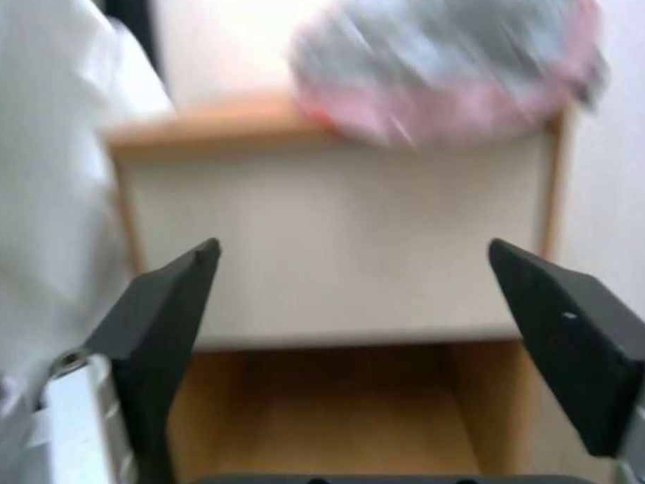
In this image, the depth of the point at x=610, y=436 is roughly 7.8 centimeters.
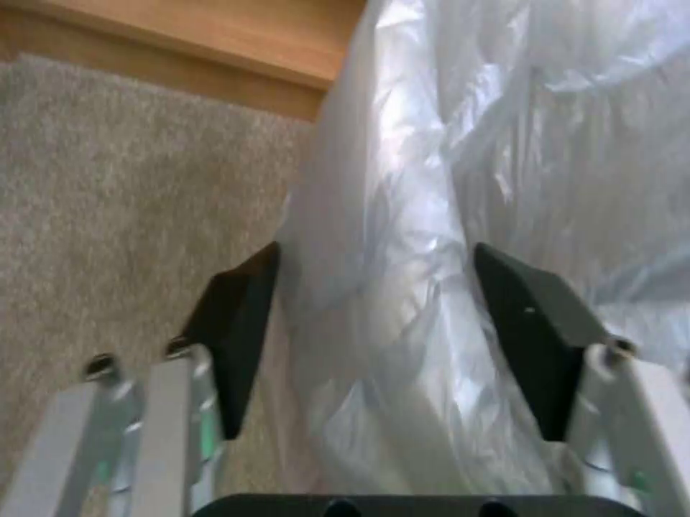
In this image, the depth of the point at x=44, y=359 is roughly 29.1 centimeters.
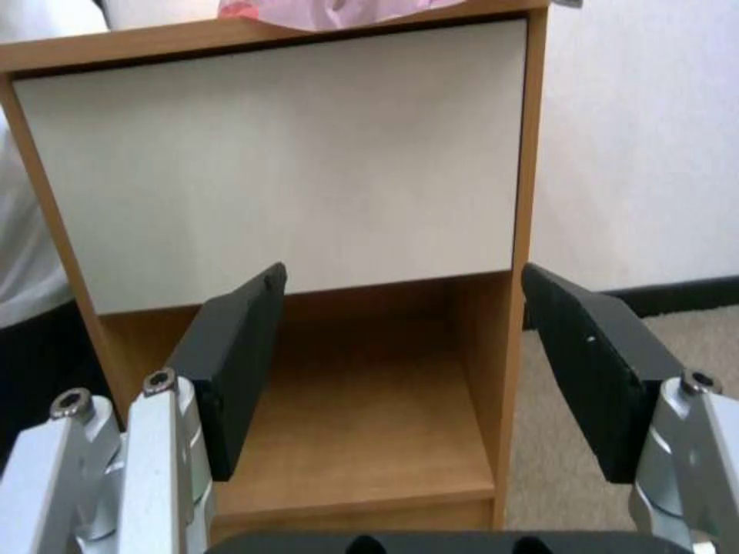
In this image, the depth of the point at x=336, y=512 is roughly 42.0 centimeters.
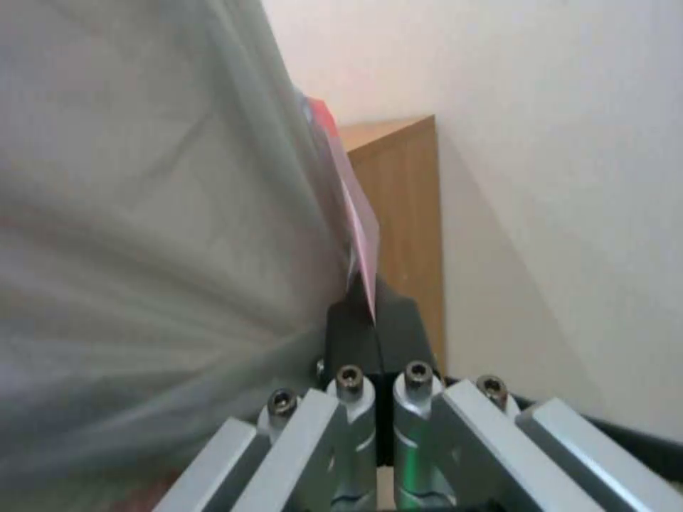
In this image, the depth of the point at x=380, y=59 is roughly 60.2 centimeters.
